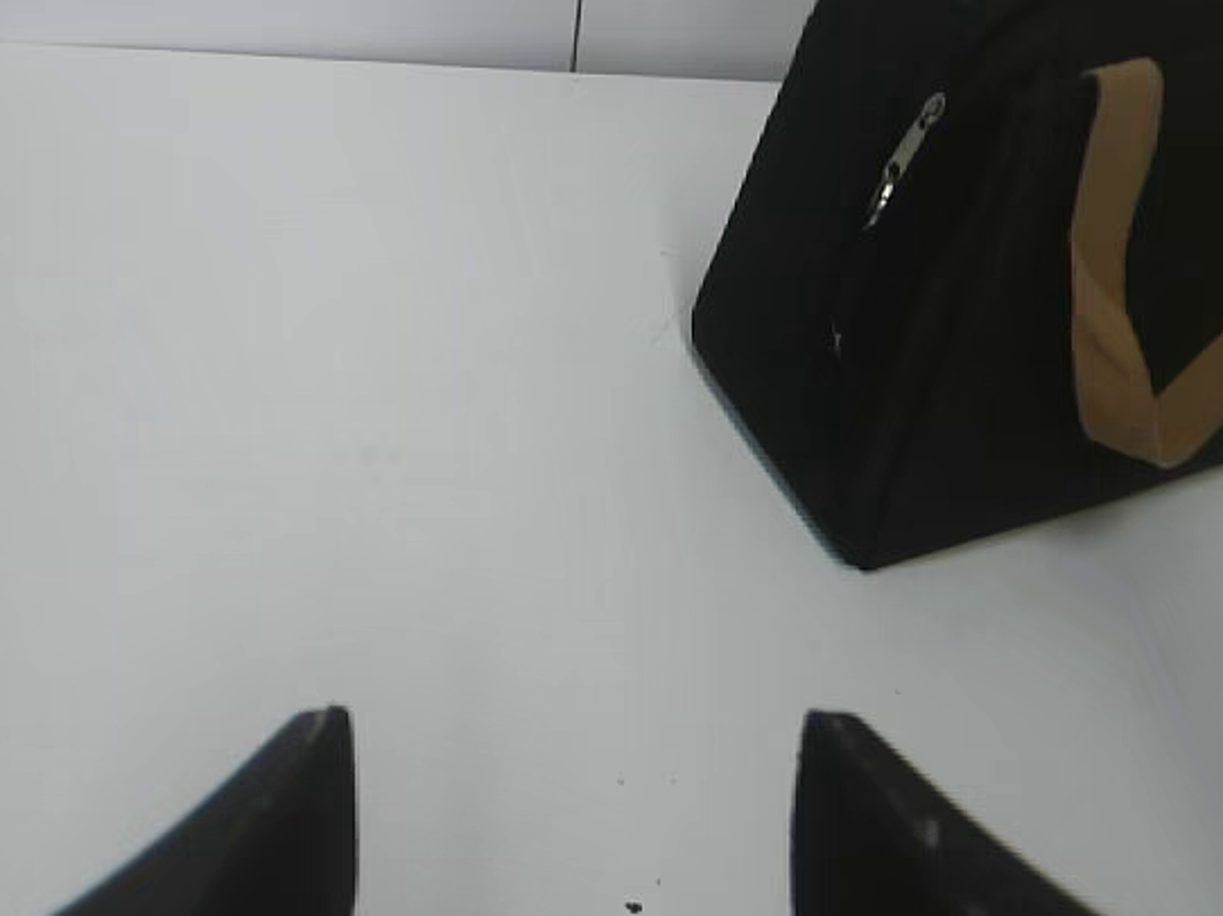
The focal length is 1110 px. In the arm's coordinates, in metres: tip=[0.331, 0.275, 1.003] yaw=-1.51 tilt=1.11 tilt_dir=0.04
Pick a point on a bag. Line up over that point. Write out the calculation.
Bag: pixel (959, 329)
Spot straight below the gripper: below the picture
Gap right in the picture ≈ 0.133 m
Gap up in the picture ≈ 0.226 m
Picture right, in the arm's axes = (cos(yaw), sin(yaw)) = (cos(-1.51), sin(-1.51)) = (0.061, -0.998)
Picture up, in the arm's axes = (-sin(yaw), cos(yaw)) = (0.998, 0.061)
Move = gap right * picture right + gap up * picture up = 0.133 * (0.061, -0.998) + 0.226 * (0.998, 0.061) = (0.234, -0.119) m
Goal = tip + move = (0.331, 0.275) + (0.234, -0.119) = (0.565, 0.156) m
Distance to move = sqrt(0.234^2 + (-0.119)^2) = 0.263 m
Lined up before the move (within 0.02 m)? 0.263 >= 0.02, so no
